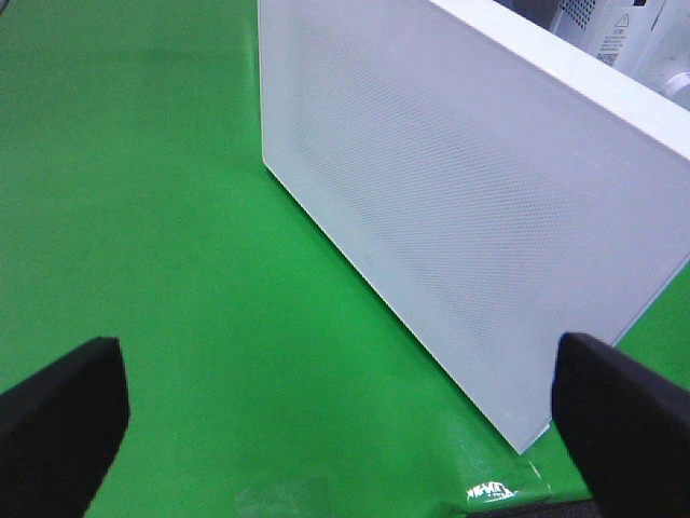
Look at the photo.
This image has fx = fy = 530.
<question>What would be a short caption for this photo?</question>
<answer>Pale panel over a green surface</answer>
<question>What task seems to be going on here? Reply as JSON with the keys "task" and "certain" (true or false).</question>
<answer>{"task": "moving a gripper near a pale textured panel", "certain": false}</answer>
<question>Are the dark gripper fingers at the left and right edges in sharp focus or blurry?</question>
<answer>Blurry</answer>
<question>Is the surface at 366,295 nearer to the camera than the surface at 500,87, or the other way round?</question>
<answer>the surface at 500,87</answer>
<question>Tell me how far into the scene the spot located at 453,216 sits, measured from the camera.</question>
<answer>about 32 centimeters</answer>
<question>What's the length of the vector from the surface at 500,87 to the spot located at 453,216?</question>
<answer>about 9 centimeters</answer>
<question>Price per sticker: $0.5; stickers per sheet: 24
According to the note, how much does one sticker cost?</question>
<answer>One sticker costs $0.5.</answer>
